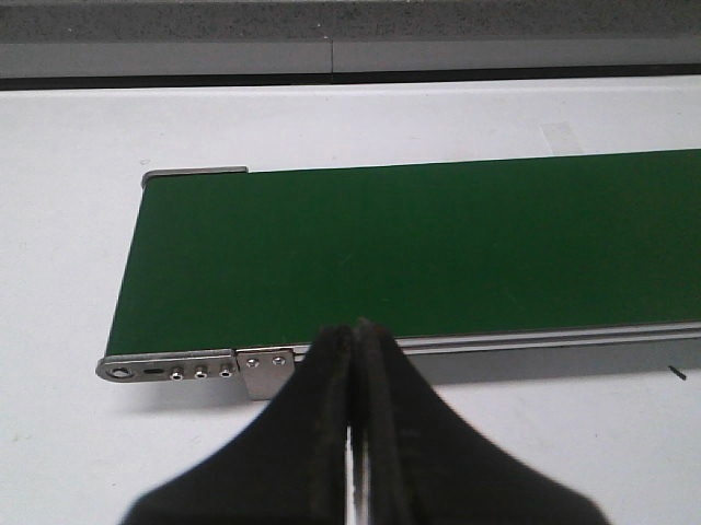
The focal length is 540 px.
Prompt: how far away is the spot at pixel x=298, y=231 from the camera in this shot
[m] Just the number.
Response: 0.376

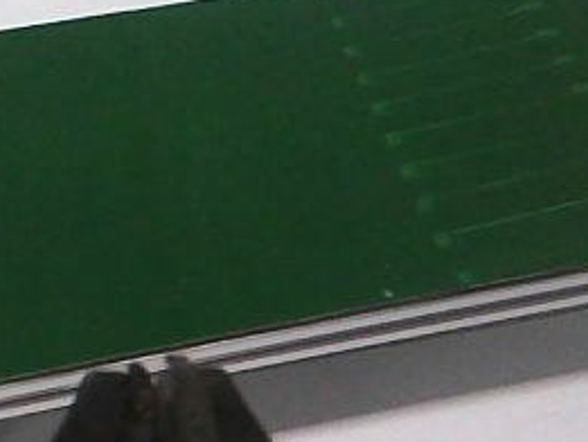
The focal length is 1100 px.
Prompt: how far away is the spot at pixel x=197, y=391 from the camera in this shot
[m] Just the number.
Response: 0.111

